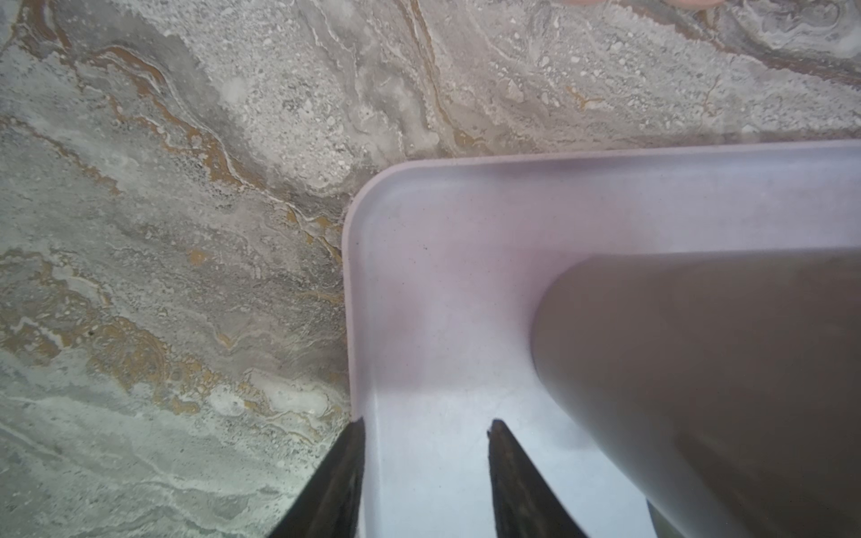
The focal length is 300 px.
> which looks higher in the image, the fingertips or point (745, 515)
the fingertips
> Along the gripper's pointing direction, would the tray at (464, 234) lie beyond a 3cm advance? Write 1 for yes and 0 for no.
1
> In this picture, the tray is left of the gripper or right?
right
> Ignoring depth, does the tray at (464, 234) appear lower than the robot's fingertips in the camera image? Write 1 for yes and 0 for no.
0
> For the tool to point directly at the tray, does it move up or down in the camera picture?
up
